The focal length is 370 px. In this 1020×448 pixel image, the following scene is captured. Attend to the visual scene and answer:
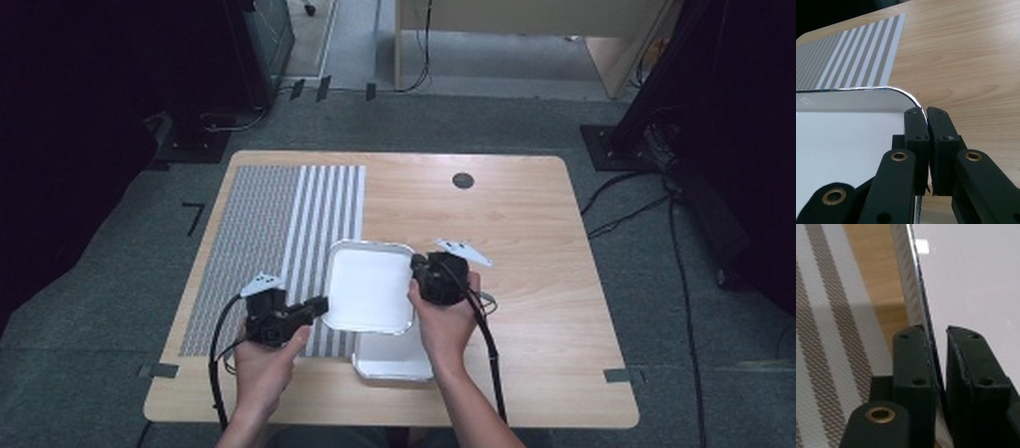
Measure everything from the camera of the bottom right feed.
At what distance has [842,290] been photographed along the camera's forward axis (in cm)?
21.6

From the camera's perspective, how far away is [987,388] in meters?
0.075

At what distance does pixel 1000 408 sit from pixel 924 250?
104 mm

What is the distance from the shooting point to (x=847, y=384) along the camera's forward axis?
189 millimetres

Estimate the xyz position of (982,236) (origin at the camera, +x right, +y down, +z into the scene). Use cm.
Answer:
(3.7, -5.0, 18.5)

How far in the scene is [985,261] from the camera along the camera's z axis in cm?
18.1

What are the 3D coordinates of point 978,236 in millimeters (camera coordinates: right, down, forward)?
(35, -50, 184)

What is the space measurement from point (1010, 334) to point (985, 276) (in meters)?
0.030

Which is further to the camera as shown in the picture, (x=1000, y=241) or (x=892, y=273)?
(x=892, y=273)

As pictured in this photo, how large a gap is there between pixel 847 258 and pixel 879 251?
0.085ft

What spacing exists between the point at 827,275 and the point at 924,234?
75 mm

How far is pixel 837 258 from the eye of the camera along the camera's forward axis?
22.6cm

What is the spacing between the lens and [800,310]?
0.197 meters

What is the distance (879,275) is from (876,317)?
0.109ft

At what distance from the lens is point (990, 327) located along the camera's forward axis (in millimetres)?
167

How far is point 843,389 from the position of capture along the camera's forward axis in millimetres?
187

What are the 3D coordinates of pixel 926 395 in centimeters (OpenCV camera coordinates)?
(0.4, 1.2, 7.6)

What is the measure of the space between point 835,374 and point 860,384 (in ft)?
0.047

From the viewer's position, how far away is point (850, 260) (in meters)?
0.231
